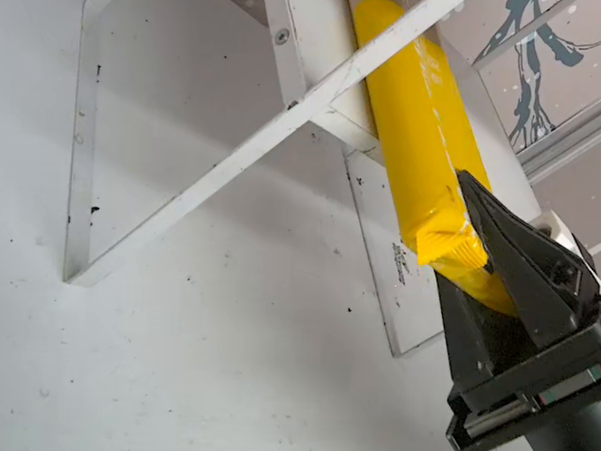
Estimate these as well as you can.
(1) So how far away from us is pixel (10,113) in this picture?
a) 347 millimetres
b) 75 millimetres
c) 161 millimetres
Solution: a)
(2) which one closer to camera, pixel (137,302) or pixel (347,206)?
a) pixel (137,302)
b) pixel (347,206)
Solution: a)
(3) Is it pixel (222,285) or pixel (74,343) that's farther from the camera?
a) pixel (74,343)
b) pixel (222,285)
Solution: b)
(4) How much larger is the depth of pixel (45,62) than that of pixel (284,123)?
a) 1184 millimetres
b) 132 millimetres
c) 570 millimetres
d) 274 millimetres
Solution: b)
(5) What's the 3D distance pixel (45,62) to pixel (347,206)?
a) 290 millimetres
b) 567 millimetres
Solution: a)
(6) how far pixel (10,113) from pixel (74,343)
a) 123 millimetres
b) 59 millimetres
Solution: a)
